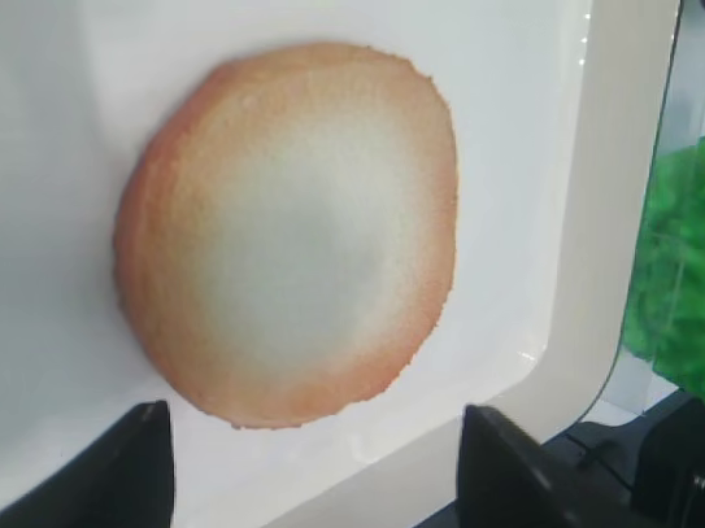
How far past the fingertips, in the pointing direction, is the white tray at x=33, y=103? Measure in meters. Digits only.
0.023

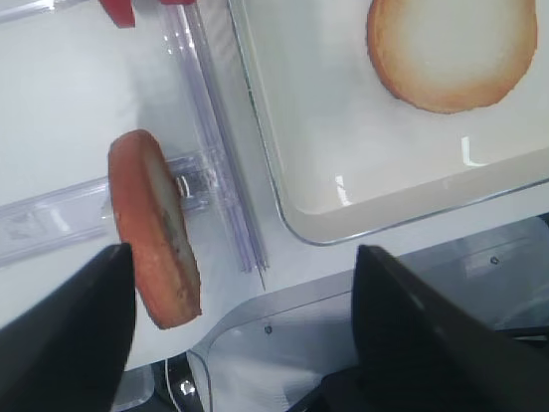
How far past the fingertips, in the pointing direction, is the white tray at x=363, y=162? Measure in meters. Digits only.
0.176

